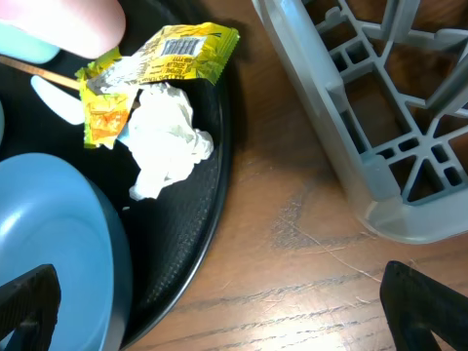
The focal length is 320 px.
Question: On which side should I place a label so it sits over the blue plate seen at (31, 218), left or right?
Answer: Left

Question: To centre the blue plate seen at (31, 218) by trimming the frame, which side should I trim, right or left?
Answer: Right

